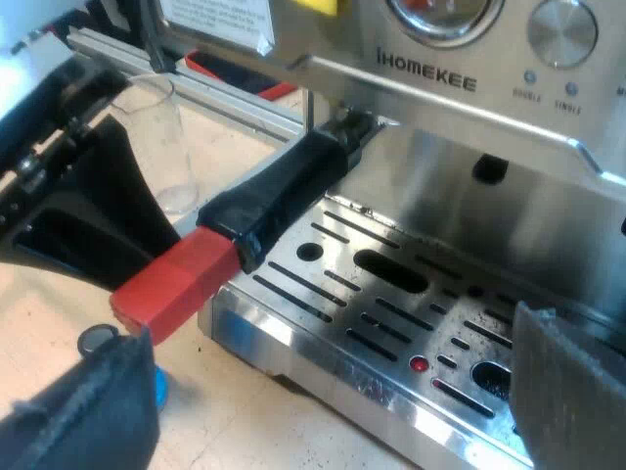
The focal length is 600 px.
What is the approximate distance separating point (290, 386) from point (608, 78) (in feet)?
0.913

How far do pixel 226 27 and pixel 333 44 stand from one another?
5.6 centimetres

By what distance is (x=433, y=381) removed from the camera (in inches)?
13.22

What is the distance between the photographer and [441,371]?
1.111 feet

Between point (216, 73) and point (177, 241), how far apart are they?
0.491 metres

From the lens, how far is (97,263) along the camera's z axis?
0.234 metres

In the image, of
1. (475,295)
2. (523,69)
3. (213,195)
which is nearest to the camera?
(523,69)

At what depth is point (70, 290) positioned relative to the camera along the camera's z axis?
1.559 ft

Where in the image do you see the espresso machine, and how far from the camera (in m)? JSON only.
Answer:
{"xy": [440, 78], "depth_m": 0.214}

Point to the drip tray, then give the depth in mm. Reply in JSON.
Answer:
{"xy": [392, 294], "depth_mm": 382}

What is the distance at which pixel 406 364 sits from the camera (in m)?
0.344

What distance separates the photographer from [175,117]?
492 mm

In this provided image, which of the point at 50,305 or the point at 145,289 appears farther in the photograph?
the point at 50,305

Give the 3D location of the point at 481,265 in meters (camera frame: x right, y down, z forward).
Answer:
(0.106, 0.013, 0.398)

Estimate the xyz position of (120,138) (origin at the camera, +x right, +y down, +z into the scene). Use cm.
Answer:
(-7.8, -4.2, 23.3)

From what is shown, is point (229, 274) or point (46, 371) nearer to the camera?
point (229, 274)

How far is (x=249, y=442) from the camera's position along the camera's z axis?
370mm

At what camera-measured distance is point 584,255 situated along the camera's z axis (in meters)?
0.352

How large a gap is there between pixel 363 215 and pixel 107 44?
0.549 meters
